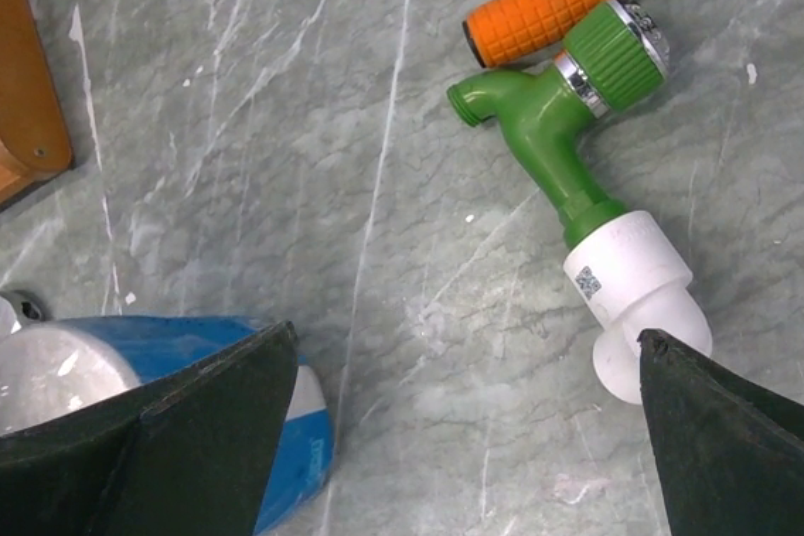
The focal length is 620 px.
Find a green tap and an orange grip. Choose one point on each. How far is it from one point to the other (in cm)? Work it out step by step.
Green tap: at (606, 70), depth ≈ 22.5 cm
Orange grip: at (518, 23), depth ≈ 24.6 cm
Offset in the image plane ≈ 4.0 cm
Depth offset = 24.6 − 22.5 = 2.1 cm
Distance = √(offset in the image plane² + depth offset²) = √(4.0² + 2.1²) = 4.5 cm
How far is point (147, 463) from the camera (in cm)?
8.6
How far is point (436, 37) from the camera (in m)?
0.28
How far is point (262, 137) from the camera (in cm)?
31.3
